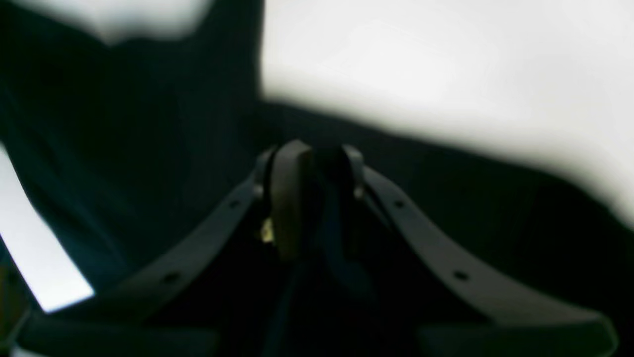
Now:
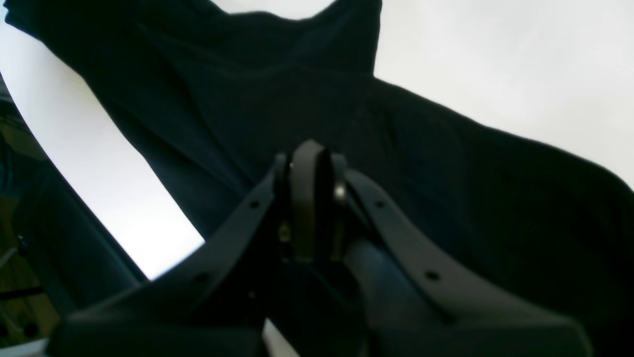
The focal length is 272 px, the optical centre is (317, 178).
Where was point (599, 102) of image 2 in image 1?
[560, 72]
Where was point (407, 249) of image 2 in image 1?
on the gripper
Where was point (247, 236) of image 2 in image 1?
on the gripper
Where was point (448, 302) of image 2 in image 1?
on the gripper
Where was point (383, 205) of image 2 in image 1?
on the gripper
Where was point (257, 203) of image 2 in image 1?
on the gripper
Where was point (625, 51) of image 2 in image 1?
out of view
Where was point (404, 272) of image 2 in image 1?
on the gripper
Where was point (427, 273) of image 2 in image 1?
on the gripper
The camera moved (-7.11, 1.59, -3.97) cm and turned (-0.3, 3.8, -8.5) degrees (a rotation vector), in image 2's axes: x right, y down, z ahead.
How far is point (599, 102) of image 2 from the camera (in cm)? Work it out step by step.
Match in image 1: (560, 72)
Lens distortion: small
With the camera's turn undone = (560, 72) rotated by (0.3, -3.8, 8.5) degrees = (542, 110)
Disparity in x = 542 − 599 = -57 px
Pixels from centre = 542 − 317 = 225 px
Depth = (focal length × move right − pixels from centre × move ahead) ÷ disparity = (272 × (-7.11) − 225 × (-3.97)) ÷ (-57) = (-1933.92 − (-893.25)) ÷ (-57) = -1040.67 ÷ (-57) = 18.3 cm
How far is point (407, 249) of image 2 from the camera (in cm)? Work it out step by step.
Match in image 1: it moves with the camera, so can't triangulate
Depth by eye ≈ 6.4 cm
